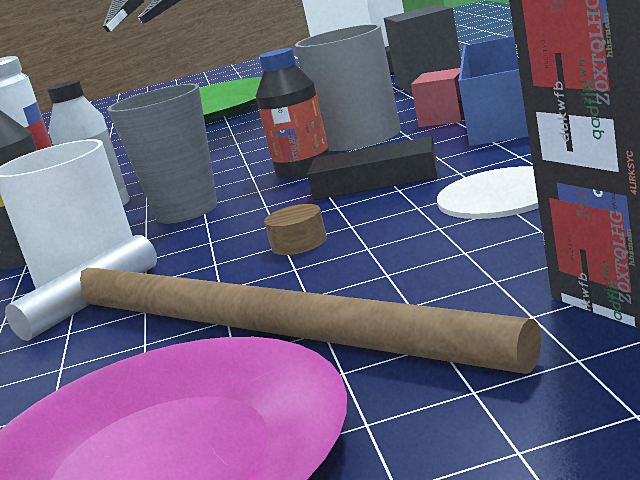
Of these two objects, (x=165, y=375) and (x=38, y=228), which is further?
(x=38, y=228)

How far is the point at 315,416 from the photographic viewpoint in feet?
1.227

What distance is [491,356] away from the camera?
1.271ft

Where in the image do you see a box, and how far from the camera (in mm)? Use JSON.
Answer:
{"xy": [373, 168], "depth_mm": 682}

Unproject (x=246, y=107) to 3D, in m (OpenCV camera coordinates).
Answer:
(-0.096, -0.173, 1.128)

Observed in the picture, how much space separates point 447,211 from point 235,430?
264 mm

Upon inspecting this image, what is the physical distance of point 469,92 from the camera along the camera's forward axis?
28.52 inches

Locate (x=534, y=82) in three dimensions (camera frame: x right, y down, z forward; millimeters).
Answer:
(100, -74, 405)

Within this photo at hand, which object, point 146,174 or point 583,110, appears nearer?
point 583,110

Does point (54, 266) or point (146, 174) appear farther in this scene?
point (146, 174)

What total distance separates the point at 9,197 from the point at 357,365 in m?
0.311

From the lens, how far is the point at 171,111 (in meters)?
0.687

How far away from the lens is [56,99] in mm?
777

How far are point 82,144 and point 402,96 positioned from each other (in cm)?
42.9

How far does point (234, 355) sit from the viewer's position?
1.460ft

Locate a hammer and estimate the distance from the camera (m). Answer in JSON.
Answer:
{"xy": [278, 312], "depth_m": 0.466}

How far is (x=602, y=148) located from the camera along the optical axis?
0.383m

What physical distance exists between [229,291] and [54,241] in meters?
0.183

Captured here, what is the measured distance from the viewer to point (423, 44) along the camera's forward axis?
97.3 centimetres
